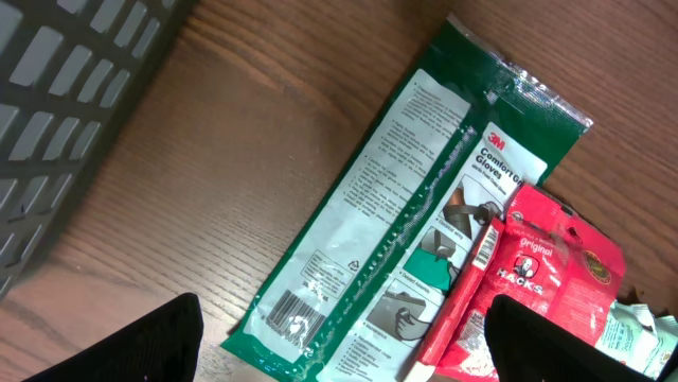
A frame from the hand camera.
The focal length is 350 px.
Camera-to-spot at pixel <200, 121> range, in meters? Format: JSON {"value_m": 0.264}
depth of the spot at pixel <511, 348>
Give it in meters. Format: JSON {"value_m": 0.082}
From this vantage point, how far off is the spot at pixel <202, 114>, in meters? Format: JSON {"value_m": 0.264}
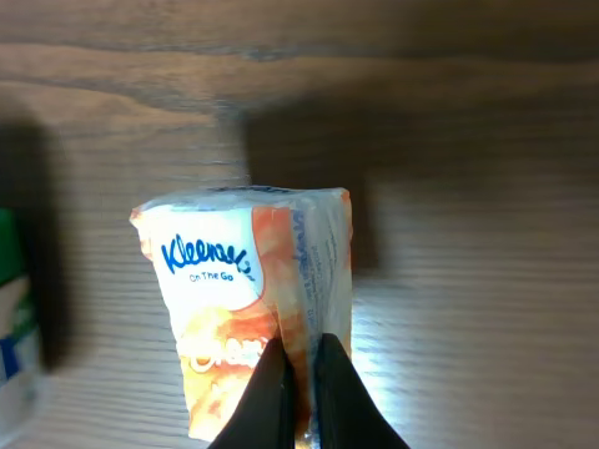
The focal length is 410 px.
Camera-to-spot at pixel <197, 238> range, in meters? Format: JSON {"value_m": 0.097}
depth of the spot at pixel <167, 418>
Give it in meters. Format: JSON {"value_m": 0.178}
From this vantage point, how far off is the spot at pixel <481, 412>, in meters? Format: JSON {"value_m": 0.152}
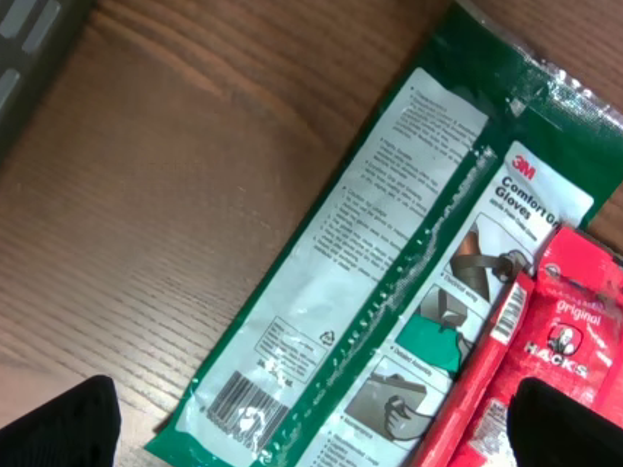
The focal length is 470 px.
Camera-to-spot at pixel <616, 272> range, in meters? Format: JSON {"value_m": 0.267}
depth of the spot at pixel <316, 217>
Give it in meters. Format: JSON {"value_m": 0.260}
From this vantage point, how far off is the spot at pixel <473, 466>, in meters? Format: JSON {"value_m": 0.260}
